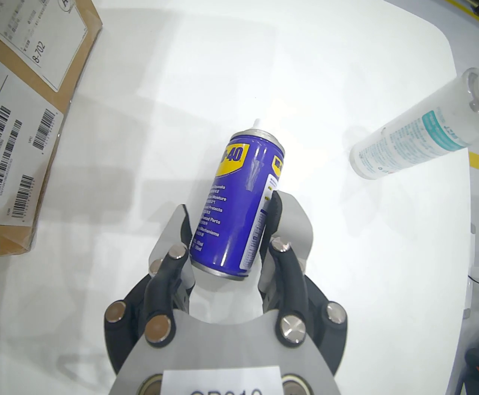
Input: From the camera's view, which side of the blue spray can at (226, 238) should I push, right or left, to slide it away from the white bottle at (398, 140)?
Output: right
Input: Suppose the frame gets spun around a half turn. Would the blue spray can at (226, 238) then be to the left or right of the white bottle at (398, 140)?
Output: right
